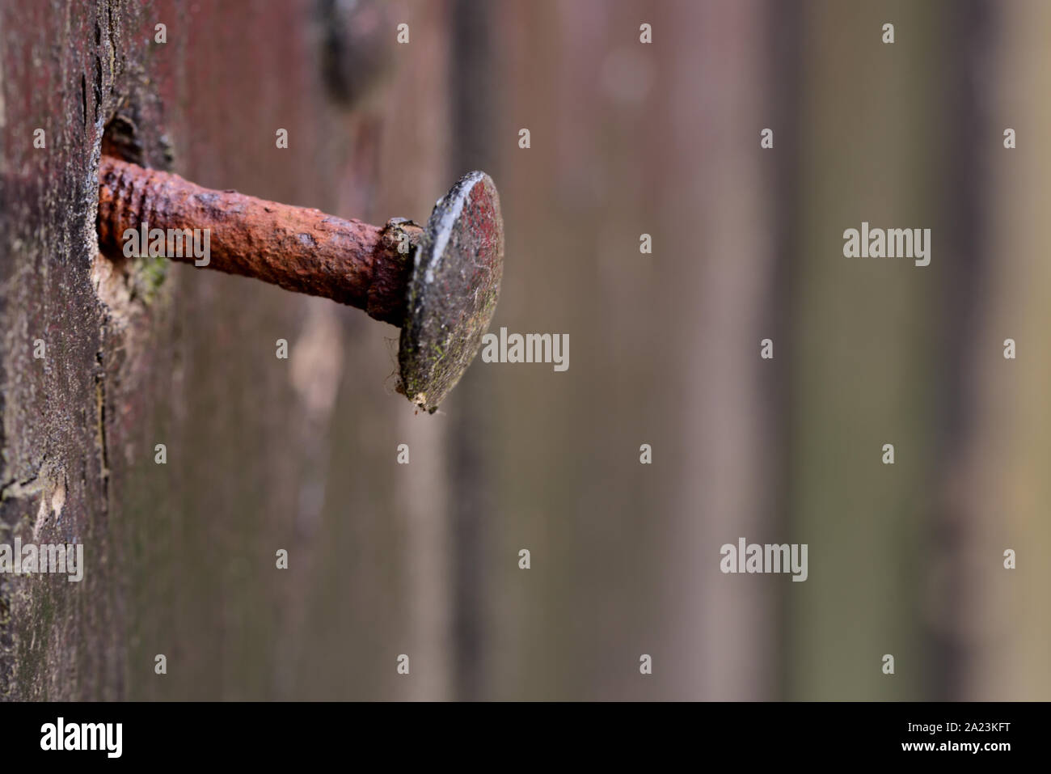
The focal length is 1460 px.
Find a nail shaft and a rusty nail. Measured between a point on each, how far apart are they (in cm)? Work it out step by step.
Nail shaft: at (265, 238), depth ≈ 11.5 cm
Rusty nail: at (340, 258), depth ≈ 11.4 cm
Offset across the image ≈ 0.6 cm
Depth offset = 11.5 − 11.4 = 0.1 cm
Distance = √(offset across the image² + depth offset²) = √(0.6² + 0.1²) = 0.6 cm
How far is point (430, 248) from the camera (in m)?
0.10
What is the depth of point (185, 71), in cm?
12.8
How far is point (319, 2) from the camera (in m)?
0.16
